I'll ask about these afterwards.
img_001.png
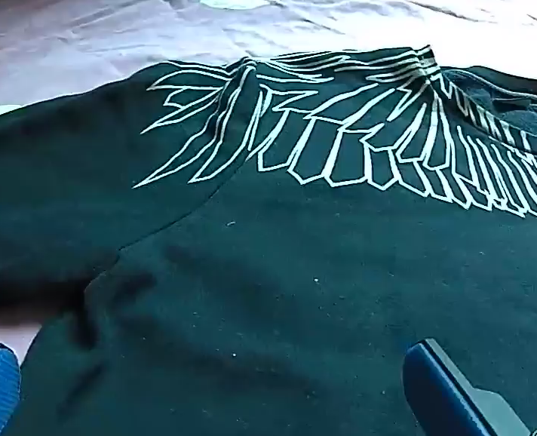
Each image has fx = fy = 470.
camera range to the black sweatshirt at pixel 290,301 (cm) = 20.4
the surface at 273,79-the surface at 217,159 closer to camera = surface at 217,159
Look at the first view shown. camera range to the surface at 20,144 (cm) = 27.8
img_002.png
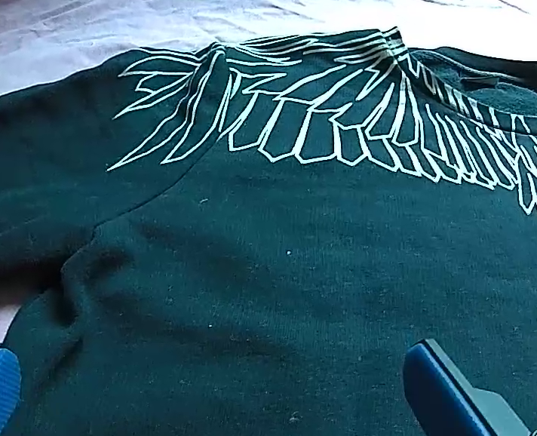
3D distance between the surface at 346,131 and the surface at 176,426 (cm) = 20.2
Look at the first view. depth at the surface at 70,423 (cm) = 15.5
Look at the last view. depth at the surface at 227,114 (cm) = 29.4
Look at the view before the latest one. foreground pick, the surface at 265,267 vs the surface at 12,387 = surface at 12,387
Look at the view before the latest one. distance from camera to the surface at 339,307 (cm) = 20.2
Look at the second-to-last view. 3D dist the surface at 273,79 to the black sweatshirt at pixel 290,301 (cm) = 18.6
